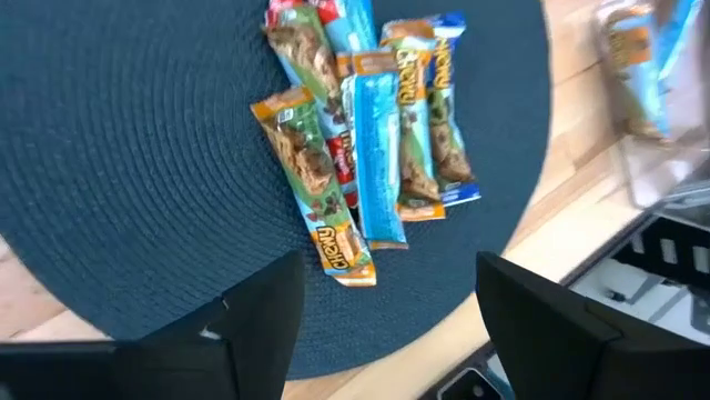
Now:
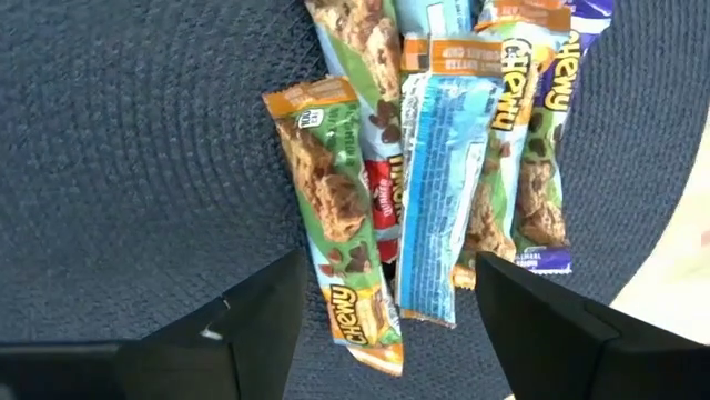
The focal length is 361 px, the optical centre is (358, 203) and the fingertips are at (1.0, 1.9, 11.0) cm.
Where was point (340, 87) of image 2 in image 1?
[301, 92]
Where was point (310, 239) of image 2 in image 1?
[297, 199]
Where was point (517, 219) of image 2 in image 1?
[435, 166]
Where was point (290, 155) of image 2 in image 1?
[275, 142]
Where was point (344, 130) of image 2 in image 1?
[308, 119]
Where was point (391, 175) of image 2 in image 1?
[343, 145]
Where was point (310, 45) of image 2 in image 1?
[275, 69]
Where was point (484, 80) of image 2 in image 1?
[387, 74]
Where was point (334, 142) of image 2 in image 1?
[303, 128]
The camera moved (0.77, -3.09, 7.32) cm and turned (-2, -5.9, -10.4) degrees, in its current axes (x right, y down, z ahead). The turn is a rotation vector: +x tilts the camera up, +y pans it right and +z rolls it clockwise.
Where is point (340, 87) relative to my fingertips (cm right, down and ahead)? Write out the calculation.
Same point in image 1: (301, 92)
Lens distortion: small
Without the rotation = (301, 92) rotated by (2, 5.9, 10.4) degrees = (360, 74)
Disparity in x = 360 − 340 = 20 px
Pixels from centre = 360 − 358 = 2 px
Depth = (focal length × move right − pixels from centre × move ahead) / disparity = (361 × 0.77 − 2 × 7.32) / 20 = (277.97 − 14.64) / 20 = 263.33 / 20 = 13.2 cm
Right of the camera = (x − centre x) × depth / focal length = (340 − 358) × 13.2 / 361 = -0.7 cm
Down from the camera = (y − centre y) × depth / focal length = (87 − 203) × 13.2 / 361 = -4.2 cm
From the fingertips = (right, down, depth) − fingertips = (-0.7, -4.2, 13.2) − (1.0, 1.9, 11.0) = (-1.7, -6.1, 2.2) cm
Would the fingertips close on that exact spot? no
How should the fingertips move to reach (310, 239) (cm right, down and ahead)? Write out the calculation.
Same point in image 1: (297, 199)
Lens distortion: small
Without the rotation = (297, 199) rotated by (2, 5.9, 10.4) degrees = (337, 179)
Disparity in y = 179 − 239 = -60 px
Pixels from centre = 179 − 203 = -24 px
Depth = (focal length × move down − pixels from centre × move ahead) / disparity = (361 × (-3.09) − (-24) × 7.32) / (-60) = (-1115.49 − (-175.68)) / (-60) = -939.81 / (-60) = 15.7 cm
Right of the camera = (x − centre x) × depth / focal length = (310 − 358) × 15.7 / 361 = -2.1 cm
Down from the camera = (y − centre y) × depth / focal length = (239 − 203) × 15.7 / 361 = 1.6 cm
From the fingertips = (right, down, depth) − fingertips = (-2.1, 1.6, 15.7) − (1.0, 1.9, 11.0) = (-3.1, -0.3, 4.7) cm
Would the fingertips close on that exact spot? no
